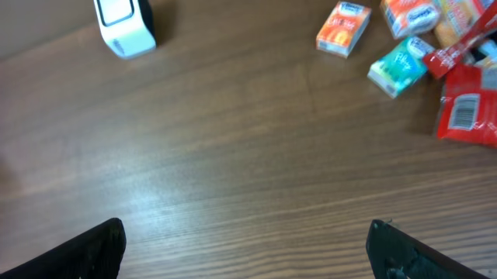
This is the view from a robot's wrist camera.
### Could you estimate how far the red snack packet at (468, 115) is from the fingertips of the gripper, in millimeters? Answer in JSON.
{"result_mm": 315}

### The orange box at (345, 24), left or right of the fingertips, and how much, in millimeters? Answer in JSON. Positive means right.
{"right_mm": 145}

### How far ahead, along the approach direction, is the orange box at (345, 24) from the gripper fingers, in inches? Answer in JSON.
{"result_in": 13.2}

